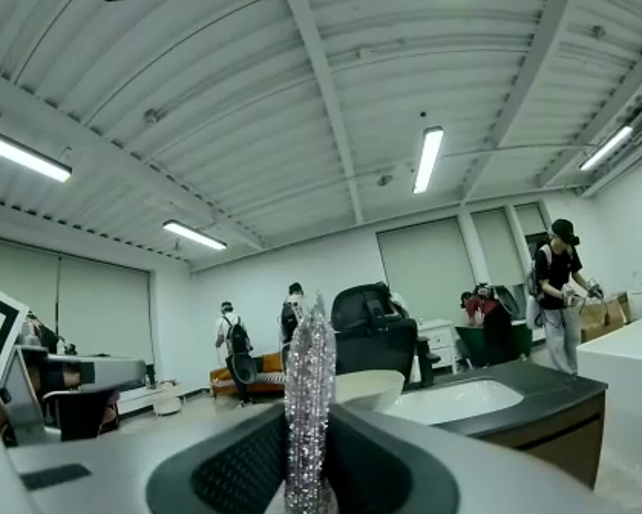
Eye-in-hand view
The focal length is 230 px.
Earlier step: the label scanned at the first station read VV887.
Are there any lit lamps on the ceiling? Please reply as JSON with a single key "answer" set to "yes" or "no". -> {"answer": "yes"}
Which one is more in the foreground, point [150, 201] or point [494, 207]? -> point [150, 201]
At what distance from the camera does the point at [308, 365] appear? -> approx. 0.09m
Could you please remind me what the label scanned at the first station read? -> The label read VV887.
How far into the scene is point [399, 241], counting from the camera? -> approx. 4.19m
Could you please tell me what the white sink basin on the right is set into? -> A dark countertop
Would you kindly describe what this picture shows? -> A wide-angle view from a gripper holding a glittery, silvery object in a bright white room, with several people, some wearing backpacks and headgear, working among furniture in the background.
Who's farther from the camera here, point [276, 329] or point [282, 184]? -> point [276, 329]
